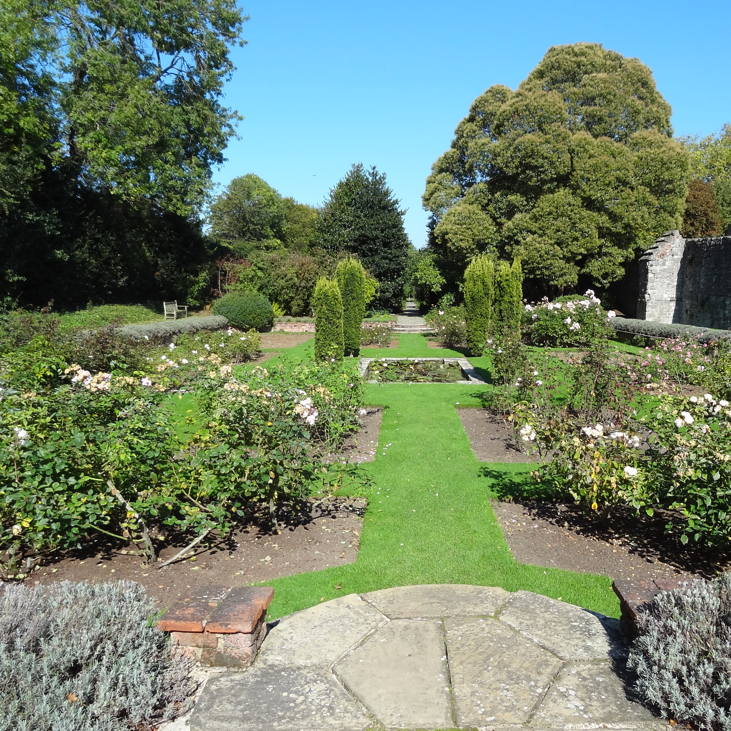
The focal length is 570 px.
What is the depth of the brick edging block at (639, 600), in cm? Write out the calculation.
Endpoints: (613, 581), (688, 581)
Real size: about 34.6 cm
Size in the image = 688 - 613 = 75 px
Depth = focal length * real size / size in the image = 570 * 34.6 / 75 = 263.0 cm
